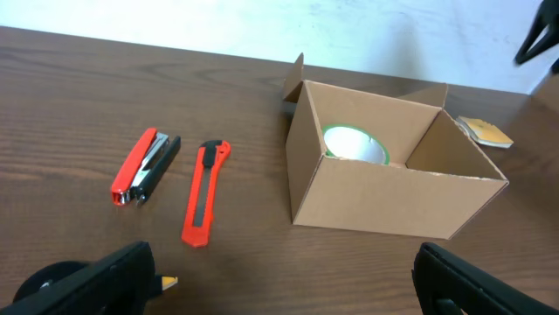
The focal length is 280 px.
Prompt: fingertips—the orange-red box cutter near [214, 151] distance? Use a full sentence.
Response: The distance from the fingertips to the orange-red box cutter near [214, 151] is 25.9 cm.

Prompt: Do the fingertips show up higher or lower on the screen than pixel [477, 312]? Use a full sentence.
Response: In the picture, the fingertips appear higher than pixel [477, 312].

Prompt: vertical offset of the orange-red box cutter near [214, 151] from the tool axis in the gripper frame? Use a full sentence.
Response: In the tool frame, the vertical correction needed to align with the orange-red box cutter near [214, 151] is 7.0 cm down.

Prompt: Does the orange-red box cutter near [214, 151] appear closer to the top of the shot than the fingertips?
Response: Yes.

